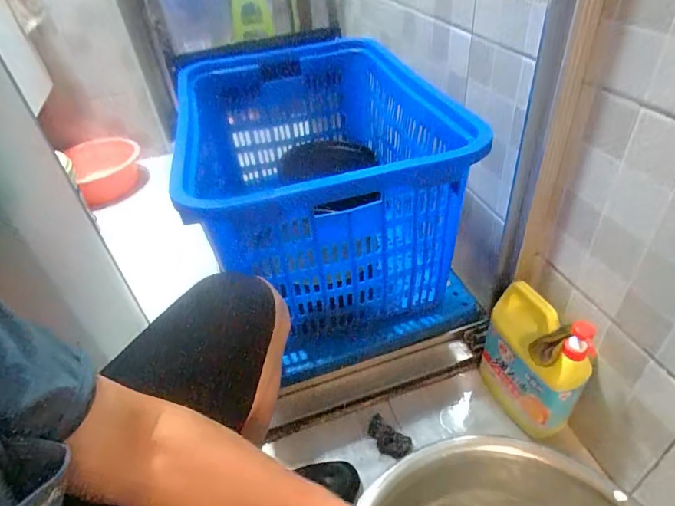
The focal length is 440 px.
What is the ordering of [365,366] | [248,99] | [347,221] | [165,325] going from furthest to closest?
[248,99], [365,366], [347,221], [165,325]

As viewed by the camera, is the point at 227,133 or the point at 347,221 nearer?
the point at 347,221

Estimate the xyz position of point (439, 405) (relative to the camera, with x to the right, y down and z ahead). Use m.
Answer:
(0.211, 0.316, 0.898)

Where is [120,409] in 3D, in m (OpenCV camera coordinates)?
(-0.186, 0.134, 0.374)

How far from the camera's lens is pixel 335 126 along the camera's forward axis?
3.935 ft

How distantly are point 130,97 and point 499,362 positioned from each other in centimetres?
173.2

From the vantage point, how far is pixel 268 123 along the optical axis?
3.837 feet

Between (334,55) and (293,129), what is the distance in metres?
0.218

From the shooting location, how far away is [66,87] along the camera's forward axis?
65.28 inches

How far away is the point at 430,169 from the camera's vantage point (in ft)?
1.972

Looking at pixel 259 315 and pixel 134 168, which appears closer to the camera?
pixel 259 315

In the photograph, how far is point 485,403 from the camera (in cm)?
88.9

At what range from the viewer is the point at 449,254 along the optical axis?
0.774 metres

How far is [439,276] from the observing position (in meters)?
0.795

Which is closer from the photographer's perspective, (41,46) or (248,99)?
(248,99)

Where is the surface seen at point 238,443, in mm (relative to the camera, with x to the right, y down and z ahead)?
(-95, 183, 417)

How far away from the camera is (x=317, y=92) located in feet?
3.784

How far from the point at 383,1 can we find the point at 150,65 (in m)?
1.137

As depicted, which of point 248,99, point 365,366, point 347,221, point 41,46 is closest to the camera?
point 347,221

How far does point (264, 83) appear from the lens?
113.1cm

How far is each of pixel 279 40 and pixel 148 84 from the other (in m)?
0.988

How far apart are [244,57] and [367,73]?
0.309m

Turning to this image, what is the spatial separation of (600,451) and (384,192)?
1.944ft
